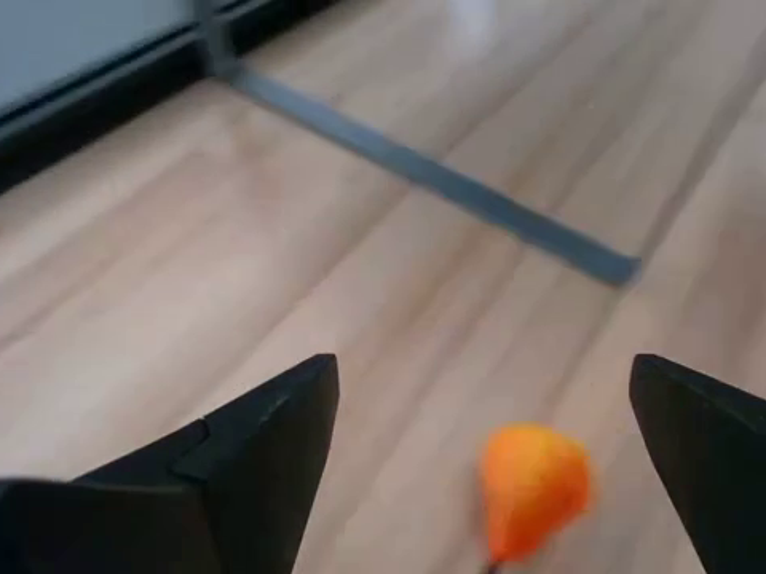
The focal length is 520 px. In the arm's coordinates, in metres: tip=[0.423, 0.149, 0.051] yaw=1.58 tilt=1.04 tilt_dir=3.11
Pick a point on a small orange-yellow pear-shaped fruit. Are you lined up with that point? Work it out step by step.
Small orange-yellow pear-shaped fruit: pixel (535, 464)
Where the gripper would land, going straight down: (465, 471)
Error right in the image ≈ 0.015 m
Error up in the image ≈ -0.007 m
Image right, in the arm's axes = (cos(yaw), sin(yaw)) = (cos(1.58), sin(1.58)) = (-0.009, 1.000)
Image up, in the arm's axes = (-sin(yaw), cos(yaw)) = (-1.000, -0.009)
Move = error right * image right + error up * image up = 0.015 * (-0.009, 1.000) + (-0.007) * (-1.000, -0.009) = (0.007, 0.015) m
Target = tip + move = (0.423, 0.149) + (0.007, 0.015) = (0.430, 0.164) m
Length of the move = sqrt(0.007^2 + 0.015^2) = 0.017 m
Lined up (within 0.02 m)? 0.017 < 0.02, so yes
